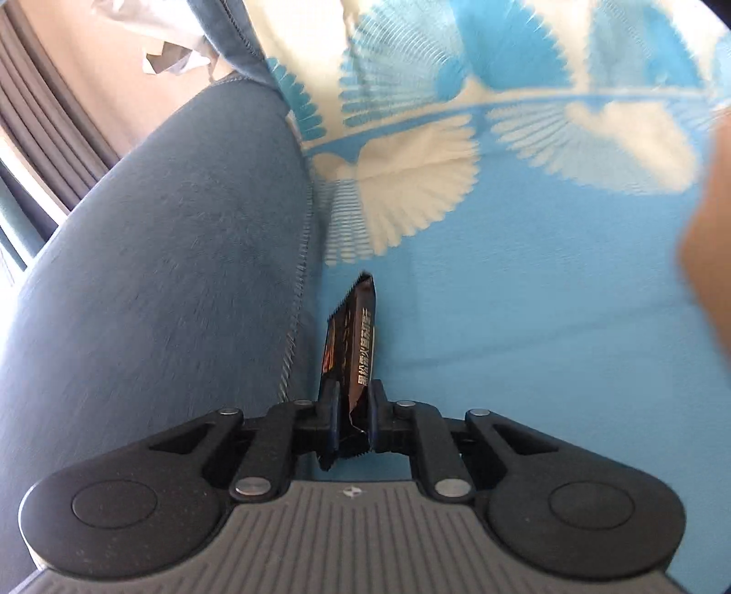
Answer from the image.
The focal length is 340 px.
Is the distance from the camera to the dark snack bar at (354, 347) smaller than the distance from the camera to the spot at pixel (472, 166)? True or false?
=> true
From where this photo was taken, how far away is the spot at pixel (532, 195) (meters)? Roughly is fine.
=> 0.26m
Compute the depth of the spot at pixel (165, 263) in camera coordinates. I need it in meters. Roughly is fine.
=> 0.14m
Camera distance of the spot at pixel (300, 37) (meters)? Roughly is fine.
=> 0.28m
Is the spot at pixel (270, 151) further away from the camera than the spot at pixel (170, 458)? True or false?
=> true
please estimate depth for the spot at pixel (450, 583)
I need it in meters. Roughly is fine.
=> 0.04m
How far off is the dark snack bar at (354, 347) from the spot at pixel (450, 583) (meters)? Roughly is fine.
=> 0.12m
